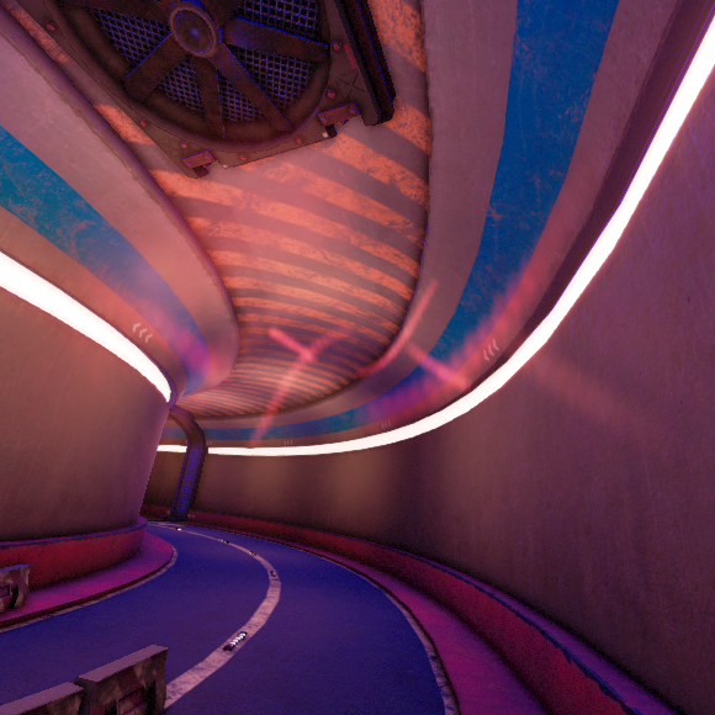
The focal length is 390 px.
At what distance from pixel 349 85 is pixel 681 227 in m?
6.29

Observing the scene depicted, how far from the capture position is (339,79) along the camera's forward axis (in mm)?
7621

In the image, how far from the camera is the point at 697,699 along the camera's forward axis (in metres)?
4.36

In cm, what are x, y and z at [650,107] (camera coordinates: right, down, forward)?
(388, -331, 524)

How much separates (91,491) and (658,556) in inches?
657

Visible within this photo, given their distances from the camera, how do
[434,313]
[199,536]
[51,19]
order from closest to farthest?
[51,19], [434,313], [199,536]

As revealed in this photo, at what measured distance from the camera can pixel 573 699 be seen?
20.5ft

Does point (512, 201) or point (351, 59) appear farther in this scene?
point (512, 201)

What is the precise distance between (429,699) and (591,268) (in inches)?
360

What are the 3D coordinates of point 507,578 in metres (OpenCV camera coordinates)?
(4.44, 6.57, 11.78)

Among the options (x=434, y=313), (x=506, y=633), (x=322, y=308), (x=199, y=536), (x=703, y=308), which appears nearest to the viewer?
(x=703, y=308)

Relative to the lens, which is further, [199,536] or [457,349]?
[199,536]

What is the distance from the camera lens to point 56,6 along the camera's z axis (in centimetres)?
713

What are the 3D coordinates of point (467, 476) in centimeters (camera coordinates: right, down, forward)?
(456, 492, 1637)

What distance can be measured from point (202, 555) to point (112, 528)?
7017mm

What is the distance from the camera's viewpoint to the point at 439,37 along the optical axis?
6.81 meters

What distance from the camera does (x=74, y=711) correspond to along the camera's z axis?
4.67m

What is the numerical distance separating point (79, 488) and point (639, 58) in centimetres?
1792

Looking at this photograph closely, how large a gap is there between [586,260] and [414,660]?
10091mm

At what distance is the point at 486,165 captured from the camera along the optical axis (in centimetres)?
866

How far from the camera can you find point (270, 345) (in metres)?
24.0

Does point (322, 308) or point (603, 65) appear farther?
point (322, 308)

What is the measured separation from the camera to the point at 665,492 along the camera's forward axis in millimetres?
5048
